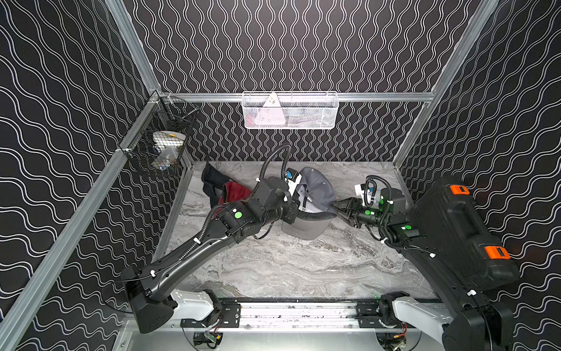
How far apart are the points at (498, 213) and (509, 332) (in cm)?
39.6
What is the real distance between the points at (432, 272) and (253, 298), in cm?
58.8
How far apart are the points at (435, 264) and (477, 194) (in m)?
0.42
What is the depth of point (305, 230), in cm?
76.0
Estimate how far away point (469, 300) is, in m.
0.42
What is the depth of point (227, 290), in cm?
81.7
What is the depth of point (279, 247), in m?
0.93
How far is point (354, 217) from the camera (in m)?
0.67
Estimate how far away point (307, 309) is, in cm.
78.1
